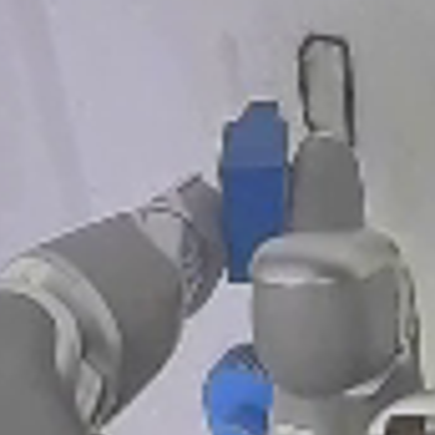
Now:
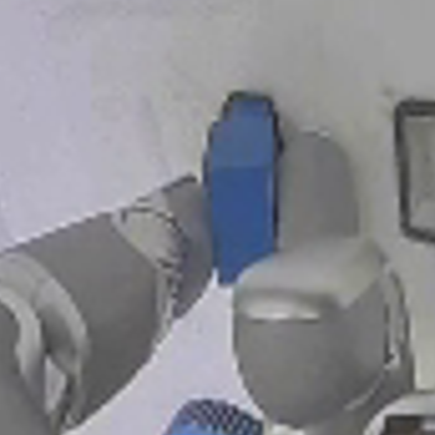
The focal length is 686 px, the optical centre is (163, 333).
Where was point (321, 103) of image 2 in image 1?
[391, 49]
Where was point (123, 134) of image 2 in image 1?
[205, 69]
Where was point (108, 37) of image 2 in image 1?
out of view
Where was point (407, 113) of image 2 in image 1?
out of view
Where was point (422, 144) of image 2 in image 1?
out of view
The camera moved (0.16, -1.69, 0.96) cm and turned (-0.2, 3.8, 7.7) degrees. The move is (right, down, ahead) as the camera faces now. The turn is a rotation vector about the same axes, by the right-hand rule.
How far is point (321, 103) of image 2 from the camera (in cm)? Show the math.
Match in image 1: (391, 49)
Lens distortion: too large to triangulate
Depth by eye ≈ 12.0 cm
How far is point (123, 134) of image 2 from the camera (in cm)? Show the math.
Match in image 1: (205, 69)
Lens distortion: too large to triangulate
Depth by eye ≈ 16.2 cm
